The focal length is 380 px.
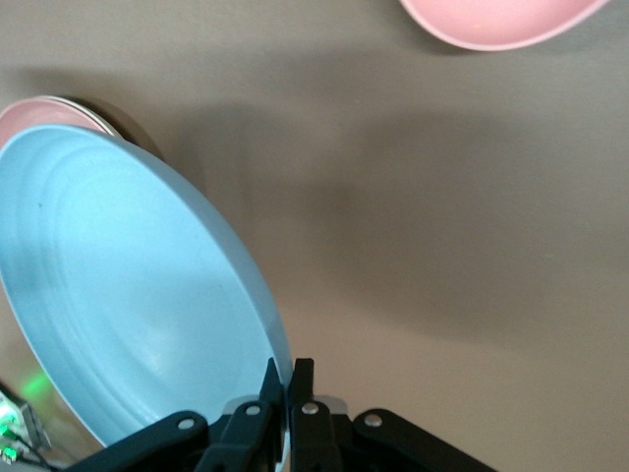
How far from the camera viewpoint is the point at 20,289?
0.207 metres

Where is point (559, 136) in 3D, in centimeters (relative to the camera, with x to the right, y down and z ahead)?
(17.6, -7.3, 27.3)

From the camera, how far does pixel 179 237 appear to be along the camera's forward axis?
161 millimetres

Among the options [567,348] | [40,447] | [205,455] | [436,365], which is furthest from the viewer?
[40,447]

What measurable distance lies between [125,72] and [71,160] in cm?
25.2

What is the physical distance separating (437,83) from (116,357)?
0.285 metres

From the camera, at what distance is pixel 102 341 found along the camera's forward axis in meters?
0.217

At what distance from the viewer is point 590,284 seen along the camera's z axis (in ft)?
1.009

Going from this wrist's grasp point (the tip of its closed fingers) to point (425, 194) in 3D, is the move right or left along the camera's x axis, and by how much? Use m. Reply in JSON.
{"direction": "right", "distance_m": 0.103}

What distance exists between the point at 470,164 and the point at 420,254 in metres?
0.090

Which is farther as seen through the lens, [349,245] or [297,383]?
[349,245]

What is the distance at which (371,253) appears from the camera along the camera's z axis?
14.28 inches

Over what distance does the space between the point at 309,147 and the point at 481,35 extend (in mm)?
157

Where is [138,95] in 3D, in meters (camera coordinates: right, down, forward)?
(-0.176, -0.139, 0.371)

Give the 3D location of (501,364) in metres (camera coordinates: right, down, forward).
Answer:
(0.179, 0.123, 0.365)

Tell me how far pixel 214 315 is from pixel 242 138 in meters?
0.223

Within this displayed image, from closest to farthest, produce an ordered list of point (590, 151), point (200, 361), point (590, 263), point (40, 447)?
point (200, 361), point (590, 151), point (590, 263), point (40, 447)

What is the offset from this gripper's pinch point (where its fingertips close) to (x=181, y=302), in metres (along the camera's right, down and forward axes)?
(-0.053, -0.029, 0.016)

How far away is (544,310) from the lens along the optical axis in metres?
0.329

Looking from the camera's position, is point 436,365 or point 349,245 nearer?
point 349,245

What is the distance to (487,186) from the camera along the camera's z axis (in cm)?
30.3

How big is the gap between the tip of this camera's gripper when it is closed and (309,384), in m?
0.030

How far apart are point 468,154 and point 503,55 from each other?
7.2 centimetres

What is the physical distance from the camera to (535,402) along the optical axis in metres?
0.371

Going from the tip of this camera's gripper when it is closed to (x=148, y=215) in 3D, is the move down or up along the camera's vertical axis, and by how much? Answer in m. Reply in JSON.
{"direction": "up", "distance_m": 0.069}

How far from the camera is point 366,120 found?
12.31 inches

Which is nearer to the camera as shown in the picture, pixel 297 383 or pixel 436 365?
pixel 297 383
